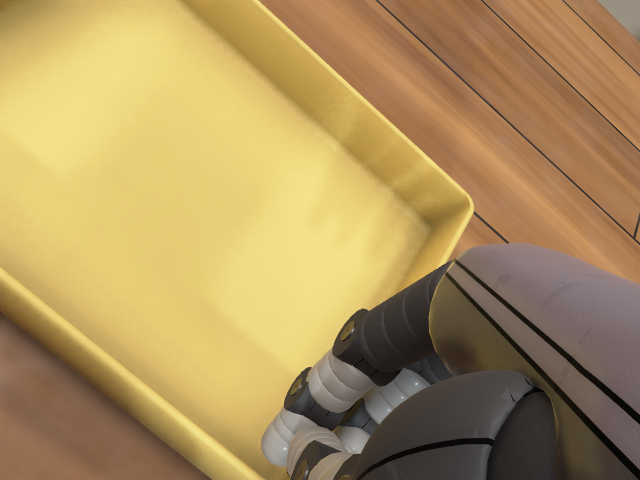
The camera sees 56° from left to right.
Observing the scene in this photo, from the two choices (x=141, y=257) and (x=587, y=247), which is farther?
(x=587, y=247)

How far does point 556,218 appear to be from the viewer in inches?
17.45

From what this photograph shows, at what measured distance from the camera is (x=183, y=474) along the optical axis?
0.259 metres

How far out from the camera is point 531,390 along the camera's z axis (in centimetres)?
7.9

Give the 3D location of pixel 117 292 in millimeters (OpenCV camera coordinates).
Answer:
(-92, 24, 272)

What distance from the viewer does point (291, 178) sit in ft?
1.120

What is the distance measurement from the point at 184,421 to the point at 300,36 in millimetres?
267

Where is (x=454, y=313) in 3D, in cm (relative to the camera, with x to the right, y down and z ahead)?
(2.4, 1.3, 10.7)

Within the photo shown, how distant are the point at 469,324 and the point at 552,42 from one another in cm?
51.0

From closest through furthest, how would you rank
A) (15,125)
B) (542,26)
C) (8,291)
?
(8,291) < (15,125) < (542,26)

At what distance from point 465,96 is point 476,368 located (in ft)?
1.260

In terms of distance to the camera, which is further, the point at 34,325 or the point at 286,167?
the point at 286,167

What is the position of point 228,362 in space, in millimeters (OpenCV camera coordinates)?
(-43, 58, 283)

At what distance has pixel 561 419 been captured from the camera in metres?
0.067

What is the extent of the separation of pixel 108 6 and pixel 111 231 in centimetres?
13.5

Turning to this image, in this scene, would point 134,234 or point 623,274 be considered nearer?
point 134,234

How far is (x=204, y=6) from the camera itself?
1.129ft

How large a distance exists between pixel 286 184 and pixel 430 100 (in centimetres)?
15.1

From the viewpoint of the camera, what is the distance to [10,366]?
0.245 m

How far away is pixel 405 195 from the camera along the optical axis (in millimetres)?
365

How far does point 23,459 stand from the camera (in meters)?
0.235

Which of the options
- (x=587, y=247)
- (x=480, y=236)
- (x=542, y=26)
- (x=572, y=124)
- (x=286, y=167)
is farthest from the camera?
(x=542, y=26)

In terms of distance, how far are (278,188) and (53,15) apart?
0.148 metres
